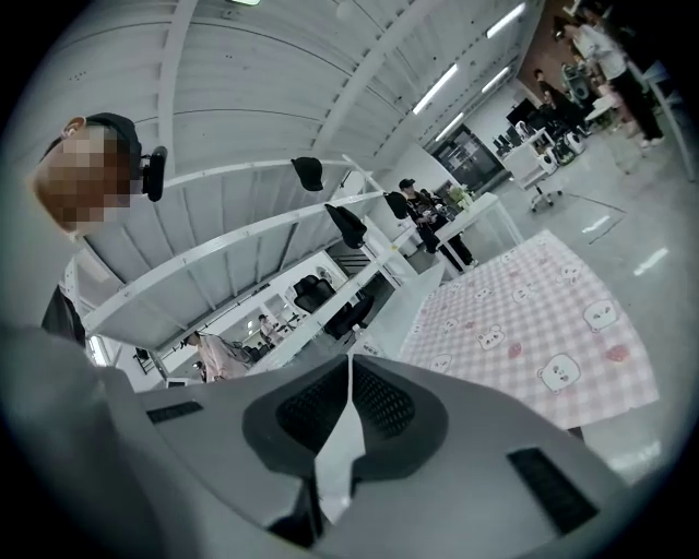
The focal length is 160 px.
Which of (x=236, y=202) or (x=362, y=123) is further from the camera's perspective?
(x=362, y=123)

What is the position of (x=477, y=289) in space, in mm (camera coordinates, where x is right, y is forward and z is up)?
(532, 592, -52)

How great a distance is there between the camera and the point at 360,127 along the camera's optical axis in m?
2.223

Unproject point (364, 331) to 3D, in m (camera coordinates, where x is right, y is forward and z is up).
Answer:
(0.059, 0.701, -0.237)

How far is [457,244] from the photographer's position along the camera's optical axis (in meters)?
1.994

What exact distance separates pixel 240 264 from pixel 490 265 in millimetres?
1196

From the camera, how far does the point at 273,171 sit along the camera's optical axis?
0.871 meters

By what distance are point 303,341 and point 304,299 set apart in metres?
1.531

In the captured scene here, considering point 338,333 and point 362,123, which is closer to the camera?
point 338,333

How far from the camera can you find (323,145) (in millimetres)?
2002

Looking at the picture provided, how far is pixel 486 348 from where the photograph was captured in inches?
14.09

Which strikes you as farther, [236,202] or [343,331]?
[343,331]

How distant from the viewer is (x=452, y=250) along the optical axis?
6.236 feet

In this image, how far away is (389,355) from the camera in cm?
68.0

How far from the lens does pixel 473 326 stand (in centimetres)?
46.5

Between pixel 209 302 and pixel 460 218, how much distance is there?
7.086 feet

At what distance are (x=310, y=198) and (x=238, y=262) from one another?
3.367 ft

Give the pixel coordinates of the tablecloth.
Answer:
(524, 317)
